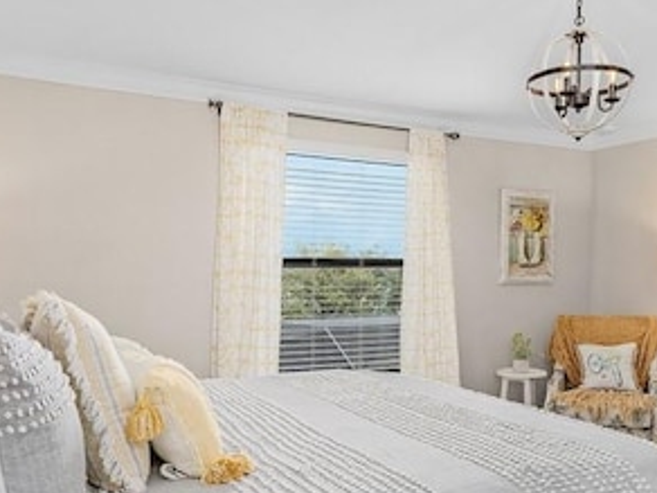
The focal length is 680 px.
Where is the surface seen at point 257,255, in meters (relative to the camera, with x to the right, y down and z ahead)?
(-0.43, 0.07, 4.44)

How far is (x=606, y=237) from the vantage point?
5.34 meters

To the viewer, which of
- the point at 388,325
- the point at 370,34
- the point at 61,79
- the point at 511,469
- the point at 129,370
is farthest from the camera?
the point at 388,325

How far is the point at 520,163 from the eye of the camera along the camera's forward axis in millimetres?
5298

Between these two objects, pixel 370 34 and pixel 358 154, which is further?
pixel 358 154

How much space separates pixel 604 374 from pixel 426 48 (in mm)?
2569

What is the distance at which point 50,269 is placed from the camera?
4.07 metres

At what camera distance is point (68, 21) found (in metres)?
3.49

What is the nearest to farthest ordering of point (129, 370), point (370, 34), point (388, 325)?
point (129, 370) → point (370, 34) → point (388, 325)

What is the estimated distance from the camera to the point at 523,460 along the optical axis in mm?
1647

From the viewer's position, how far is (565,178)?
17.9ft

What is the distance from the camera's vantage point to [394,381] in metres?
2.93

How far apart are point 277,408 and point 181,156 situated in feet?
7.73

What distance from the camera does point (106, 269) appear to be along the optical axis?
13.7 feet

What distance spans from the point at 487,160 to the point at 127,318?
2826 millimetres

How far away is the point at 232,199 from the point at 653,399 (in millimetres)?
3029

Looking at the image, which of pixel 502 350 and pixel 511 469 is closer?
pixel 511 469

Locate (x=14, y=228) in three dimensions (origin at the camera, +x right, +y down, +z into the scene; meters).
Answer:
(-1.68, -0.08, 4.01)

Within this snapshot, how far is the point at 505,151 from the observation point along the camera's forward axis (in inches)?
207

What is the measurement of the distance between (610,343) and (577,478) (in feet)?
11.7

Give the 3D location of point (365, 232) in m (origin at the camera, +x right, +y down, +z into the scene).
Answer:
(0.29, -0.09, 4.84)

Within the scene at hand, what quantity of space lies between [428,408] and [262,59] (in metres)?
2.31

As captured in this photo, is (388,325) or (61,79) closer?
(61,79)
